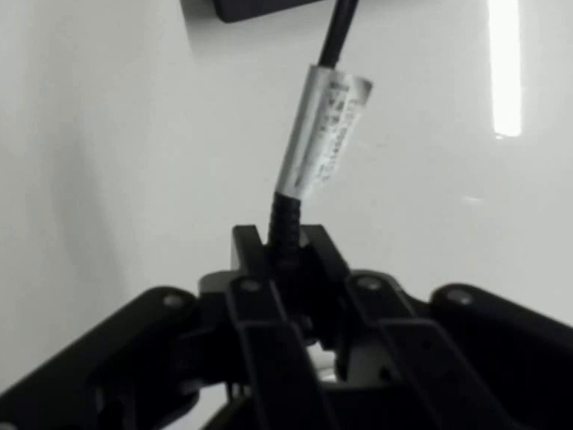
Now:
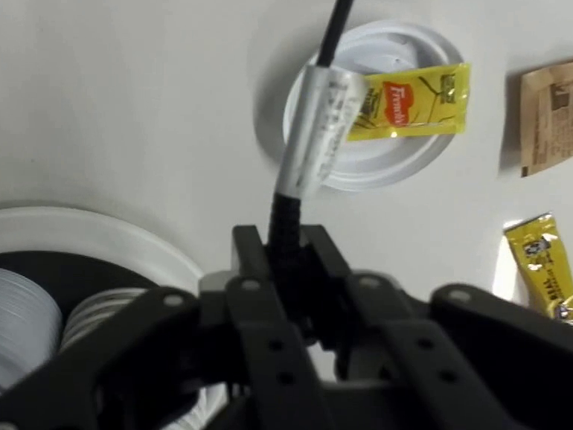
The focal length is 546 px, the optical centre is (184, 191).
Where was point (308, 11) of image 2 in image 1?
hidden
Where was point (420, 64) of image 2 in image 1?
hidden
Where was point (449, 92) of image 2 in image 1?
hidden
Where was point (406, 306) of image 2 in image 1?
on the gripper
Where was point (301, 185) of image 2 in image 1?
moved
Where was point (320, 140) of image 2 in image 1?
moved
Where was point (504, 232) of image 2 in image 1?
out of view
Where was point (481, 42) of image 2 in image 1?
hidden
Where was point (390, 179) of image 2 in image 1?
out of view
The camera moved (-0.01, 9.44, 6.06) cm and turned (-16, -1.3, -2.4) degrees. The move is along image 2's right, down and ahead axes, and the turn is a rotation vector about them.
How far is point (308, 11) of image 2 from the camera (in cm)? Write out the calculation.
In image 1: hidden, so can't triangulate
Estimated depth ≈ 25.5 cm
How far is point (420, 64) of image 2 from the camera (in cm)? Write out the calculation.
In image 1: hidden, so can't triangulate
Estimated depth ≈ 26.4 cm
